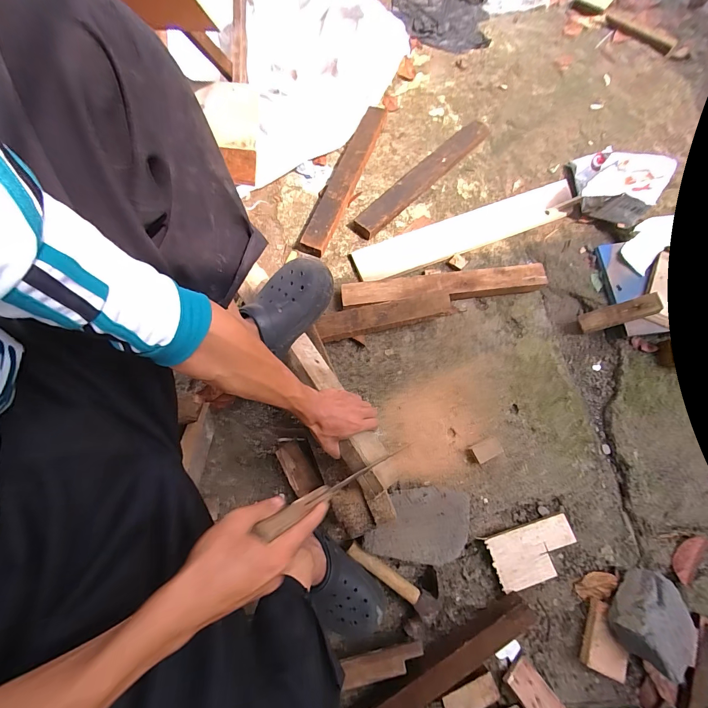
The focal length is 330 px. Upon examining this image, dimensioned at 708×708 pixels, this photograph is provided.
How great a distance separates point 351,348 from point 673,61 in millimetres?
1467

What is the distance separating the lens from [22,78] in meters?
0.217

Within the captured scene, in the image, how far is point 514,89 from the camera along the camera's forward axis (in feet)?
3.494

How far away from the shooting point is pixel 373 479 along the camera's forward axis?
0.526 meters

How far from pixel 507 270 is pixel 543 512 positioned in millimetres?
559

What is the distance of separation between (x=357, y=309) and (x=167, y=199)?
499mm

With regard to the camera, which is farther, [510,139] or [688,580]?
[510,139]

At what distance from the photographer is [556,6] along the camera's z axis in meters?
1.198

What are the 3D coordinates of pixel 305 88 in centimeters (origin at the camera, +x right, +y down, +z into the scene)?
(-14.0, -77.2, 95.3)

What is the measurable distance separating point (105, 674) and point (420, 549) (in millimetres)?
501

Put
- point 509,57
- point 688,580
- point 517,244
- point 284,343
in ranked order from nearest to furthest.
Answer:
point 284,343 < point 688,580 < point 517,244 < point 509,57

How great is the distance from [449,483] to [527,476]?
171 millimetres

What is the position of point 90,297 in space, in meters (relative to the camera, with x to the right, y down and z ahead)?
(-0.183, -0.039, 0.228)

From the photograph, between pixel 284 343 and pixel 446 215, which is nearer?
pixel 284 343

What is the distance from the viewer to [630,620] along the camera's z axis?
57.3 cm

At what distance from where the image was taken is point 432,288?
2.597 feet

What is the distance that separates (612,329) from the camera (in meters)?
0.841

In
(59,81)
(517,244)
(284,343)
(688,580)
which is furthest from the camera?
(517,244)

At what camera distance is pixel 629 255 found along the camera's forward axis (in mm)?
841

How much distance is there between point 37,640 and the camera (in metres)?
0.275

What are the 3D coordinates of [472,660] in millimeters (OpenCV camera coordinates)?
(205, 530, 567)

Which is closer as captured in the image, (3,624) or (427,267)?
(3,624)

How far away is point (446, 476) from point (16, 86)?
2.603 ft
